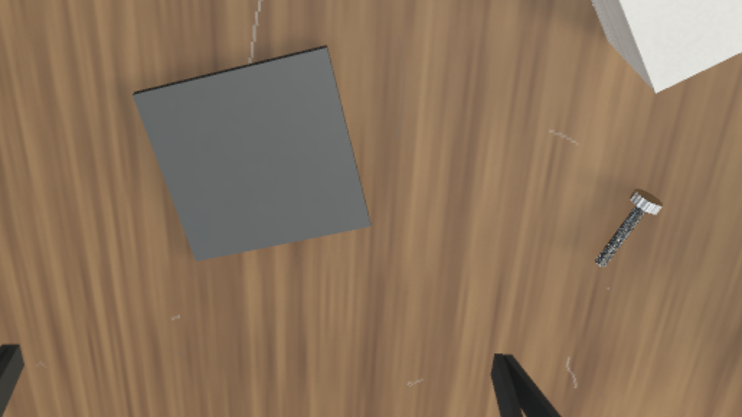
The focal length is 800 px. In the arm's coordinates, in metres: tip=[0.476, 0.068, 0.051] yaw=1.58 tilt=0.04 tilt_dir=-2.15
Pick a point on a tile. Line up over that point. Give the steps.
Tile: at (257, 155)
Going straight down, the gripper lands at: (280, 209)
Gap right in the image ≈ -0.006 m
Gap up in the image ≈ 0.015 m
Image right, in the arm's axes = (cos(yaw), sin(yaw)) = (cos(1.58), sin(1.58)) = (-0.009, 1.000)
Image up, in the arm's axes = (-sin(yaw), cos(yaw)) = (-1.000, -0.009)
Move = gap right × image right + gap up × image up = -0.006 × (-0.009, 1.000) + 0.015 × (-1.000, -0.009) = (-0.015, -0.006) m
New position = tip + move = (0.476, 0.068) + (-0.015, -0.006) = (0.461, 0.062) m
Length of the move = √((-0.015)² + (-0.006)²) = 0.016 m
Lined up before moving (within 0.02 m)? 0.016 < 0.02, so yes
